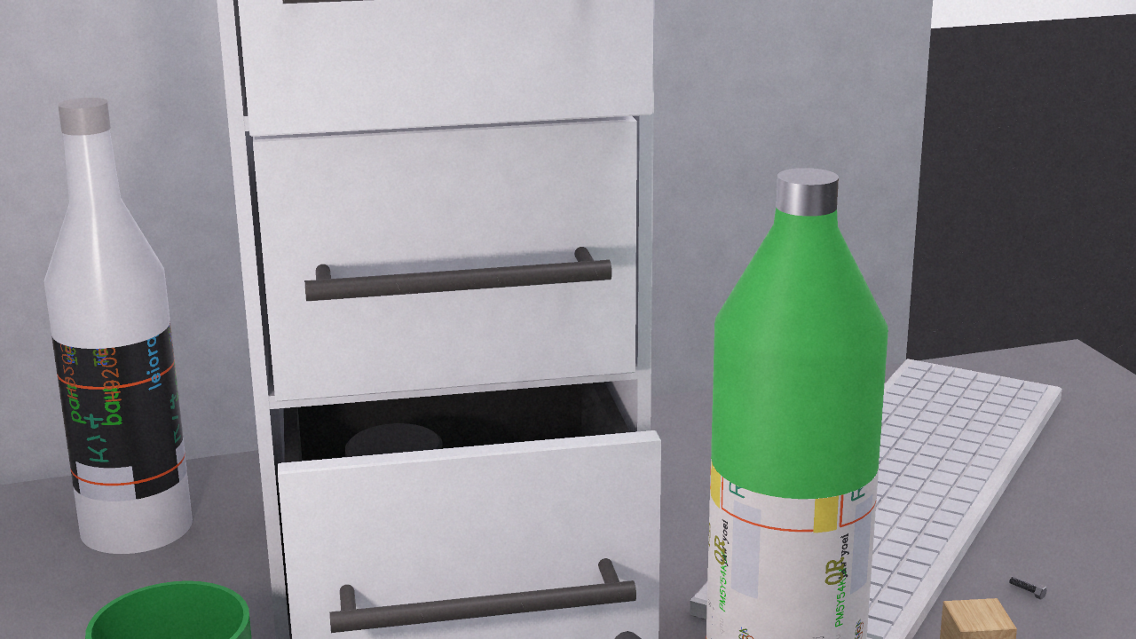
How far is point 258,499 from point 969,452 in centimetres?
52.0

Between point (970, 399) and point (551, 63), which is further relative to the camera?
point (970, 399)

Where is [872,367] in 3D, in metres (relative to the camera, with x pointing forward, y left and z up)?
(0.766, -0.152, -0.024)

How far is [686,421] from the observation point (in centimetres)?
122.8

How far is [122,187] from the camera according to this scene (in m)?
1.404

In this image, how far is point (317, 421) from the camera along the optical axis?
992 millimetres

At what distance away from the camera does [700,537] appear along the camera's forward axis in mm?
1054

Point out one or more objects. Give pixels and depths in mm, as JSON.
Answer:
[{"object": "bottle", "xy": [114, 354], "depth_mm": 990}]

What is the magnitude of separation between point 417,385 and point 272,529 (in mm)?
125

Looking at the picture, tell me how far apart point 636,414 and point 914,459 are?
0.306m

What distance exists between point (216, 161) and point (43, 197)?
15.7 cm

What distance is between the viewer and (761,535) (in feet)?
2.596

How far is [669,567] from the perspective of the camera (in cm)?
101.7

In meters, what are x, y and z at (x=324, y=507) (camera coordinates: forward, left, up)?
(0.814, 0.129, -0.099)

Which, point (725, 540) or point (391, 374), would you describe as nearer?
point (725, 540)

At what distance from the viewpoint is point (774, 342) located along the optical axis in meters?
0.754

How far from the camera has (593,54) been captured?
0.781 metres

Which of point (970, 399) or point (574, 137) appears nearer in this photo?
point (574, 137)
